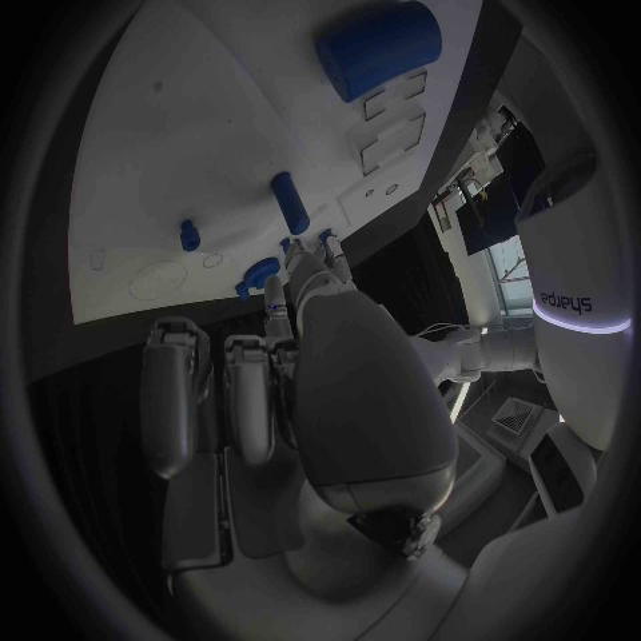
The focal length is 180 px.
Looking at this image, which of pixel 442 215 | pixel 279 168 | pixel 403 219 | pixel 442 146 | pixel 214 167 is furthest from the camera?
pixel 442 215

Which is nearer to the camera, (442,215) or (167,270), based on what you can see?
(167,270)

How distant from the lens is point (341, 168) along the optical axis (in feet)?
0.520

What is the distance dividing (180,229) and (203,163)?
0.047 m

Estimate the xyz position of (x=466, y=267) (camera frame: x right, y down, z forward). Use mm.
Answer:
(2273, -612, 2091)

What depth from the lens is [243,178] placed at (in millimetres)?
99

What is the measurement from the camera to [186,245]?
9.6 cm

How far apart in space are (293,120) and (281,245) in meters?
0.149

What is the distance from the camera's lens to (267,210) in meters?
0.141

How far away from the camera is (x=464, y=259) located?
2.081 m

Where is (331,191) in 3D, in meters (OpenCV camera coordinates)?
(0.018, -0.118, 0.188)

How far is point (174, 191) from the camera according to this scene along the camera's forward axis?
74 mm

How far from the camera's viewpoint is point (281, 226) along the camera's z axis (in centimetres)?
19.8

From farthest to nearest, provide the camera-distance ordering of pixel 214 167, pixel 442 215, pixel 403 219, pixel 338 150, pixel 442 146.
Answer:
pixel 442 215
pixel 403 219
pixel 442 146
pixel 338 150
pixel 214 167

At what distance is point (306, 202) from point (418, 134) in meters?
0.131

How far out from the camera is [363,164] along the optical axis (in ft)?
0.440

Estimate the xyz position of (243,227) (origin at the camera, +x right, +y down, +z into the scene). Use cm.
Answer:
(-6.4, -6.5, 14.4)

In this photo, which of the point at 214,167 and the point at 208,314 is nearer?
the point at 214,167

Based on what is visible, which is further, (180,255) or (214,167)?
(180,255)

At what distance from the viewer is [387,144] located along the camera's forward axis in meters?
0.123

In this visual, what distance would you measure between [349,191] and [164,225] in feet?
0.642

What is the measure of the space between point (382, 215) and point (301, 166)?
289mm

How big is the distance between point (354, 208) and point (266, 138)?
18.5cm
